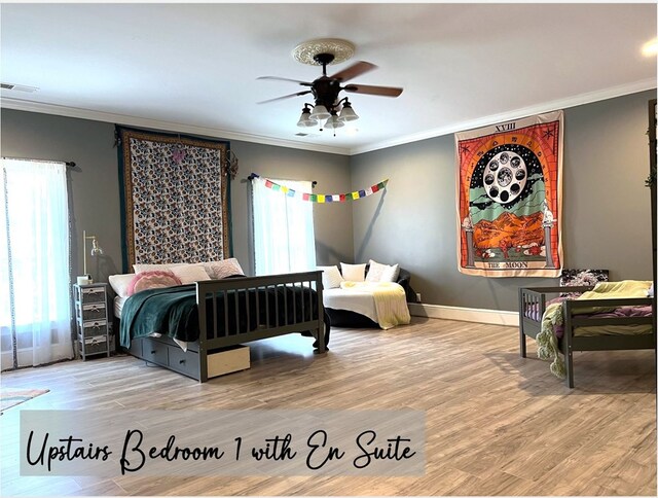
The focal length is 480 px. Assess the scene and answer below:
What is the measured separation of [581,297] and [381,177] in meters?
3.77

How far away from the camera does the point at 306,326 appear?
4.76 m

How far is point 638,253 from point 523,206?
1317 millimetres

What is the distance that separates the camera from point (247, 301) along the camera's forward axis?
4.25m

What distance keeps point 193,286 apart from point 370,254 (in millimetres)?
3318

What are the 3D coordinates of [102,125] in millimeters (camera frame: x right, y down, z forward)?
(-2524, -1379, 5293)

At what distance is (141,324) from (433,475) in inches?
124

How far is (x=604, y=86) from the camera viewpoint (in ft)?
16.0

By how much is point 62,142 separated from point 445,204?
4714mm

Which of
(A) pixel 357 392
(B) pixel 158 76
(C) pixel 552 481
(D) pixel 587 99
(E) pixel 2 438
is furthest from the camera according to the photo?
(D) pixel 587 99

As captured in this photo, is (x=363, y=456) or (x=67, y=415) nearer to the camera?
(x=363, y=456)

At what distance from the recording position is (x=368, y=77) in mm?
4383

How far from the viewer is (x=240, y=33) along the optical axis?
3.35 m

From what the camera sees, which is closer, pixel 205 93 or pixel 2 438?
pixel 2 438

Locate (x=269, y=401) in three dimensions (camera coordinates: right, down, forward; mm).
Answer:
(-418, 1079, 3359)

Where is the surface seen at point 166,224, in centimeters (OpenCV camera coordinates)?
(-197, -29, 574)

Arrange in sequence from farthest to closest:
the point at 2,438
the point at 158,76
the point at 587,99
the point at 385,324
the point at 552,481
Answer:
the point at 385,324 > the point at 587,99 > the point at 158,76 > the point at 2,438 > the point at 552,481

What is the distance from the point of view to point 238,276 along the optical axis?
18.6 ft

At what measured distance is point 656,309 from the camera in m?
1.67

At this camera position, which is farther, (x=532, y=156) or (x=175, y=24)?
(x=532, y=156)

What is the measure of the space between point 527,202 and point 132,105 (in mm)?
4605

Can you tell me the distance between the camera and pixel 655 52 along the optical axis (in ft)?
13.0

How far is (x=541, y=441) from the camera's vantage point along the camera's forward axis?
259cm
